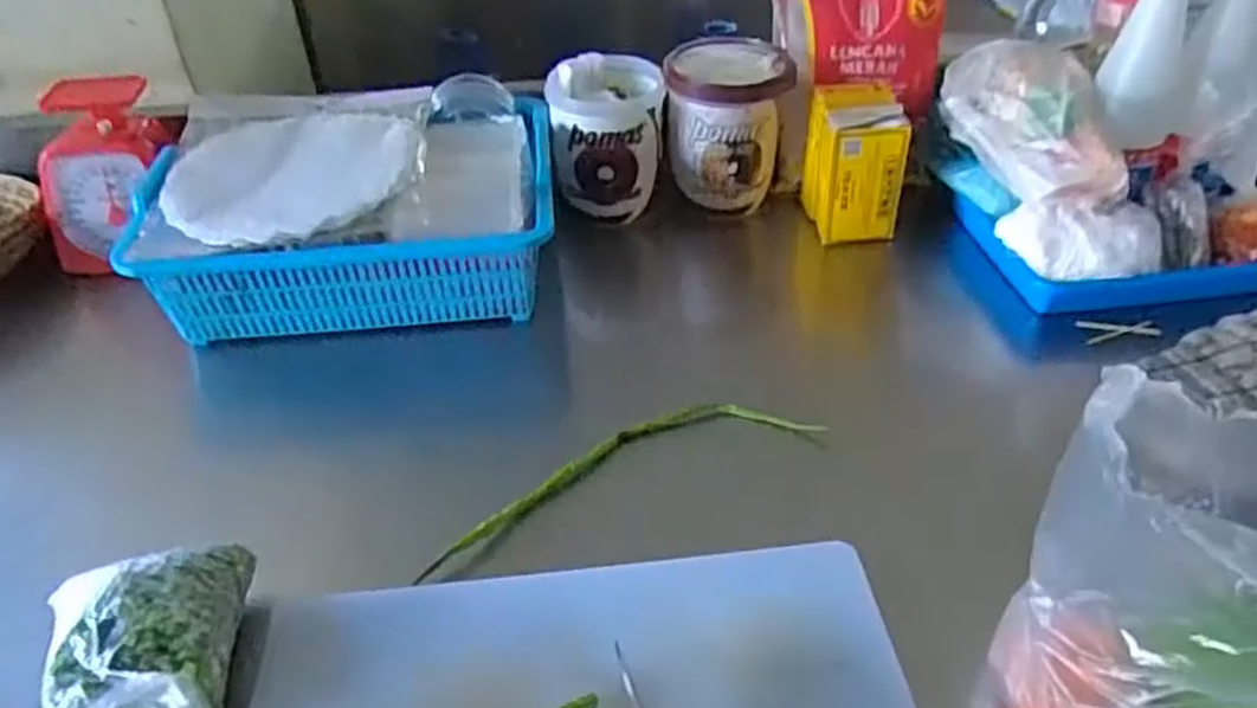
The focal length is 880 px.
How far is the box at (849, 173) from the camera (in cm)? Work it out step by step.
Edge pixels: (864, 82), (847, 243)
Physical span ~ 15.2 cm
Span in the image = sqrt((864 - 847)**2 + (243 - 82)**2) = 162 px
Depth = focal length * physical span / span in the image = 880 * 15.2 / 162 = 82.6 cm
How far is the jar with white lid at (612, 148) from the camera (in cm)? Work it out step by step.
Edge pixels: (606, 53), (606, 223)
Physical span ~ 16.7 cm
Span in the image = 223 - 53 = 170 px
Depth = focal length * physical span / span in the image = 880 * 16.7 / 170 = 86.4 cm
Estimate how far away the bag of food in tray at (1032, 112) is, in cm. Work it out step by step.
Edge pixels: (946, 68), (1125, 197)
Physical span ~ 18.9 cm
Span in the image = sqrt((1125 - 946)**2 + (197 - 68)**2) = 221 px
Depth = focal length * physical span / span in the image = 880 * 18.9 / 221 = 75.3 cm
